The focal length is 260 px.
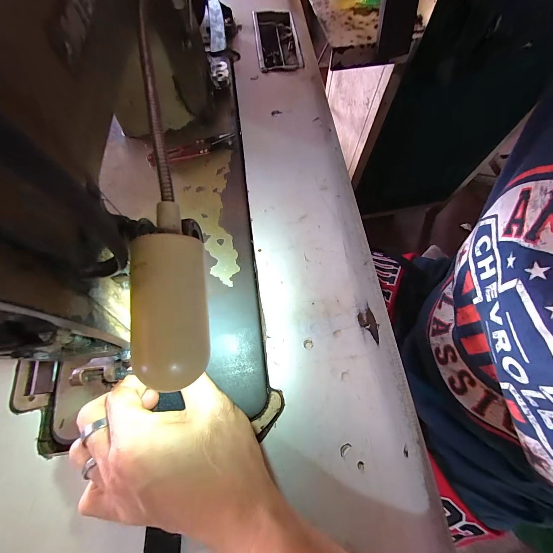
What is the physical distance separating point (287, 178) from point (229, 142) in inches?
3.41

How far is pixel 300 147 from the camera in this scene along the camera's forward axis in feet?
1.016

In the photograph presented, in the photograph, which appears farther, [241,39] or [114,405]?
[241,39]

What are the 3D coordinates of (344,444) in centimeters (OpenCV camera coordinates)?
(5.3, 13.0, 20.2)

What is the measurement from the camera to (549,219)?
0.560 ft

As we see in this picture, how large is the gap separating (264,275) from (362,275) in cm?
9.7

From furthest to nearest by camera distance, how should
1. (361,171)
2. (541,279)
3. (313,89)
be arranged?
1. (361,171)
2. (313,89)
3. (541,279)

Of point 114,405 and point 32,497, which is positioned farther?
point 32,497

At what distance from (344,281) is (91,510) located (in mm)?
251

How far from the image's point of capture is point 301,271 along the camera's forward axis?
0.255 metres

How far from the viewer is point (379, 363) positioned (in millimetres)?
226

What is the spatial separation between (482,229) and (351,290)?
13.6 cm

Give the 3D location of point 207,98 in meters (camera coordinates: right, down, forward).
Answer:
(-0.084, -0.217, 0.317)

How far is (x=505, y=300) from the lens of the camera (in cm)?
20.5

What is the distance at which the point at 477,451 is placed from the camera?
1.114 feet

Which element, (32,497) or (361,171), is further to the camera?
(361,171)

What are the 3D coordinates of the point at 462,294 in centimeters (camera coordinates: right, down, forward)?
(20.0, 1.9, 28.0)

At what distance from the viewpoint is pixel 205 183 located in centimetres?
29.2

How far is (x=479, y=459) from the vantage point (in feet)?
1.114

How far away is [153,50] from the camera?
9.46 inches

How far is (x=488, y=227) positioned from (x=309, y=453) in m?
0.247

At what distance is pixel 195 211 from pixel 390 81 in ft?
1.710

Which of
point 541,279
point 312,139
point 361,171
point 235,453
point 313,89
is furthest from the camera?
point 361,171
